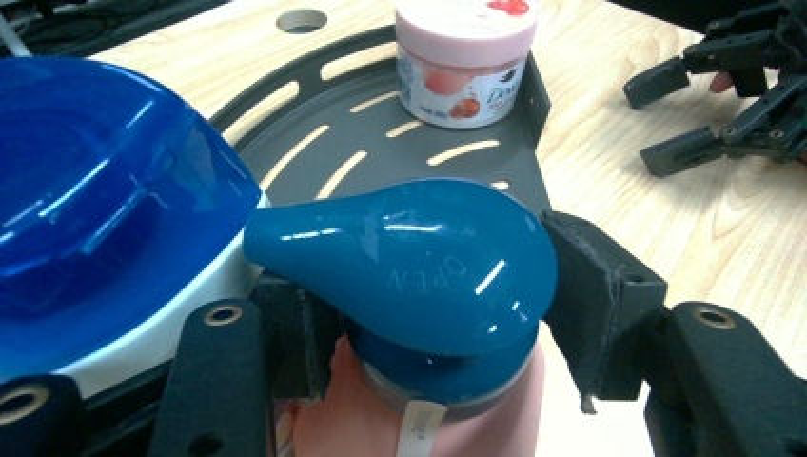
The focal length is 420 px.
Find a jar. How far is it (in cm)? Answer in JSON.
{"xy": [465, 58], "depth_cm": 25.3}
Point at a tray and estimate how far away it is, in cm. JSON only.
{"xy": [314, 134], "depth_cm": 30.0}
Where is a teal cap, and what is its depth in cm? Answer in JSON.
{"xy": [419, 261], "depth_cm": 5.4}
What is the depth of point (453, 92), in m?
0.275
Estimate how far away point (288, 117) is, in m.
0.306
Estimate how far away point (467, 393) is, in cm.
6.3
